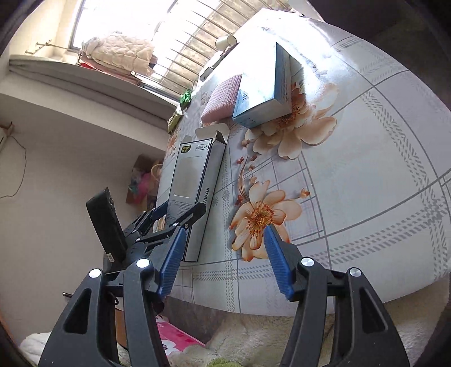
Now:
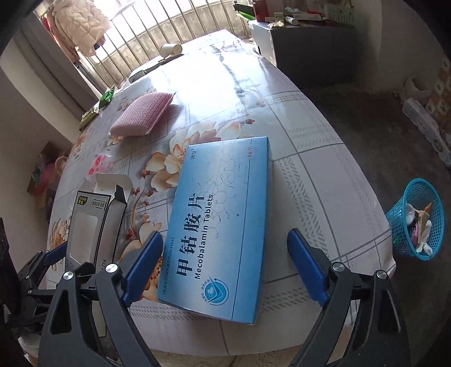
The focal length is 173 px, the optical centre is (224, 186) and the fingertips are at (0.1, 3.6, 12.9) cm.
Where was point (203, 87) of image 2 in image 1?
[270, 60]
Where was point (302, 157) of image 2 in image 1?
[379, 88]
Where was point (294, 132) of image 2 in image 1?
[364, 70]
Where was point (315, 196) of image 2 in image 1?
[401, 120]
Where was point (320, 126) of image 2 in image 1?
[383, 59]
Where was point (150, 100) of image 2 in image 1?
[229, 83]
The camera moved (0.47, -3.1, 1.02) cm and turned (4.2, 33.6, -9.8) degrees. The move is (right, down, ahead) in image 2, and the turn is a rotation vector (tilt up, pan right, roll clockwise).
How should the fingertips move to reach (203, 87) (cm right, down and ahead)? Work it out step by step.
Match in image 1: (270, 60)
Lens distortion: too large to triangulate
Depth by eye: about 25.0 cm
Right of the camera: about -3.5 cm
Down from the camera: about -16.2 cm
Offset = (right, down, depth) - fingertips = (-3.5, -16.2, 25.0) - (0.1, 3.6, 12.9) = (-3.6, -19.8, 12.1) cm
If I closed now, would that point be between the fingertips? no
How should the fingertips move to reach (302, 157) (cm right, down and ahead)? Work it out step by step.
Match in image 1: (379, 88)
Lens distortion: too large to triangulate
Depth by eye: about 14.4 cm
Right of the camera: about 7.1 cm
Down from the camera: about -2.7 cm
Offset = (right, down, depth) - fingertips = (7.1, -2.7, 14.4) - (0.1, 3.6, 12.9) = (7.0, -6.3, 1.5) cm
If I closed now, would that point be between the fingertips? no
